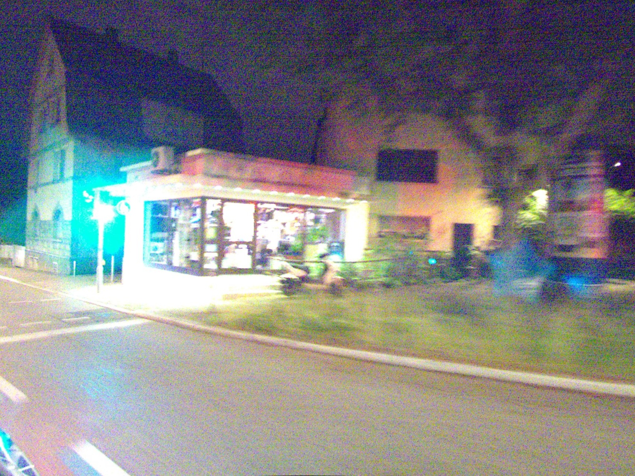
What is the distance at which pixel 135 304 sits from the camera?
977cm

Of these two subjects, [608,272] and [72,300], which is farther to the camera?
[72,300]

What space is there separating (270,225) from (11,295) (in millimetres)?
9082

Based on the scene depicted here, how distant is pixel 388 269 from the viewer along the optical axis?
12.7 m

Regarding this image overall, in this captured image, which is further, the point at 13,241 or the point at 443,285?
the point at 13,241

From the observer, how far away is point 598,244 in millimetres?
9491

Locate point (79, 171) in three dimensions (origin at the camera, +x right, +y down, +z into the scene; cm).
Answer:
(-1163, -314, 1910)

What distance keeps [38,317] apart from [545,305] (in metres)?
9.79

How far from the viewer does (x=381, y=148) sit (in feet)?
26.1

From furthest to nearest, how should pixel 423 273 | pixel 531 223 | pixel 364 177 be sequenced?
pixel 531 223, pixel 364 177, pixel 423 273

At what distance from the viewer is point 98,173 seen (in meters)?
19.7

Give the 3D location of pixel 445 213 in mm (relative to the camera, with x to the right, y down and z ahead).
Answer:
(4960, -932, 15420)

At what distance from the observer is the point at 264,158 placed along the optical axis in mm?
11693

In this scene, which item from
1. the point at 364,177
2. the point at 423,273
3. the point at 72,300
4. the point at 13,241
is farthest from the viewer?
the point at 13,241

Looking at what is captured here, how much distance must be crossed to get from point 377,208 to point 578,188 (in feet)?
22.7

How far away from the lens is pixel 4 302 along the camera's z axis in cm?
1063

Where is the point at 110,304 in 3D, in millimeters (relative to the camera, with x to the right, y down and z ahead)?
(-5307, 1664, 10021)

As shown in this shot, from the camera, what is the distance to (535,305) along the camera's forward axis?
642 centimetres

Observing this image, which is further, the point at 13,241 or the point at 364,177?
the point at 13,241

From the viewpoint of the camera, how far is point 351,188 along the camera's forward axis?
13.7 meters

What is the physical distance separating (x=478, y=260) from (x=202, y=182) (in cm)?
930

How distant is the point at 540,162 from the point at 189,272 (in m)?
8.99

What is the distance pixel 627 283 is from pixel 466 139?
8868mm
